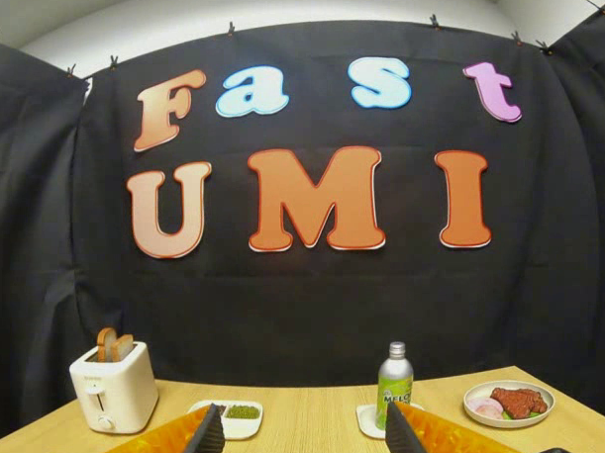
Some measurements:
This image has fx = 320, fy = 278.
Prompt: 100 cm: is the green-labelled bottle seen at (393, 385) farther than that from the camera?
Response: no

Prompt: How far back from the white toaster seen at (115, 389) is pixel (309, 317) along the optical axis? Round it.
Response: 40 cm

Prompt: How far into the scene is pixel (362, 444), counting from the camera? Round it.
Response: 43 cm

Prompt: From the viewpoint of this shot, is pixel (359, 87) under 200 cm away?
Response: yes

